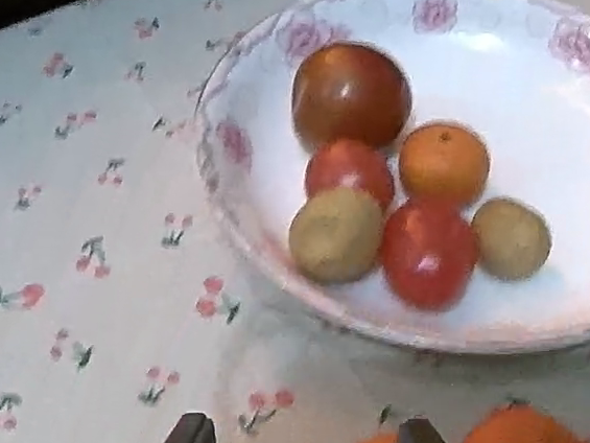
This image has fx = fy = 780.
Would pulling the red tomato at pixel (x=429, y=248) to the left bring it closer to the centre of the photo? Yes
Suppose you stand behind the camera facing the same way. Which shoulder, left or right, is the red tomato at pixel (x=429, y=248) closer to? Right
If the flowered plate at pixel (x=586, y=130) were pushed directly toward the centre of the photo, which way would it move in the image, left or right? Left
